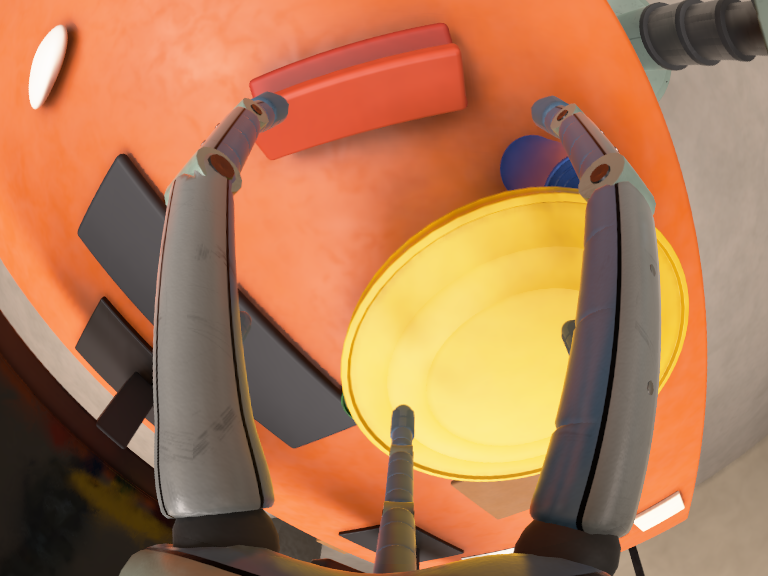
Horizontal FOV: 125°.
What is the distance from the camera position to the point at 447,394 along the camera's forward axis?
27.6 cm

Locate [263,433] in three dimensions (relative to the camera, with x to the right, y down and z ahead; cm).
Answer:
(-20.4, 24.6, 53.6)

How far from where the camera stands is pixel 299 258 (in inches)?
14.73

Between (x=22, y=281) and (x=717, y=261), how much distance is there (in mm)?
2476

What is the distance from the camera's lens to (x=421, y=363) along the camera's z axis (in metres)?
0.26

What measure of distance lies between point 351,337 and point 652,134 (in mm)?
369

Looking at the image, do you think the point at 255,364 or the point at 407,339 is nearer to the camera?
the point at 407,339

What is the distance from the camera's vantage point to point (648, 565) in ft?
6.79

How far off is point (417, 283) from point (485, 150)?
0.546 feet

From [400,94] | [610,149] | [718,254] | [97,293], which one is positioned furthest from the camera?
[718,254]

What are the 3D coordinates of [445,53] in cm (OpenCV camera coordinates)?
(4.1, -15.7, 19.7)

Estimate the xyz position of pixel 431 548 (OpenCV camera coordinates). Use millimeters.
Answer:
(124, 682, 740)

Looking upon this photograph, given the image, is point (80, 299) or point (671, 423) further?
point (671, 423)

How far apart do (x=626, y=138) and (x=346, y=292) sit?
0.35 meters

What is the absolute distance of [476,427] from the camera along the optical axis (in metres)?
0.30

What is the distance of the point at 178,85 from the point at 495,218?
0.34m

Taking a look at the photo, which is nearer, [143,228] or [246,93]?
[246,93]

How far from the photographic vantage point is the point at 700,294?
0.36m

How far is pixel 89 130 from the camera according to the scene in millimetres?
302

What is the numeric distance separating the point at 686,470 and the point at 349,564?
12.826 feet

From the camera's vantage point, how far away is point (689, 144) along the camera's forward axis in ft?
3.14

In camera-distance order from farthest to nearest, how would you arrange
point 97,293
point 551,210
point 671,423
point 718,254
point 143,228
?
point 718,254
point 671,423
point 97,293
point 143,228
point 551,210

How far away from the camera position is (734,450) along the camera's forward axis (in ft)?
6.66
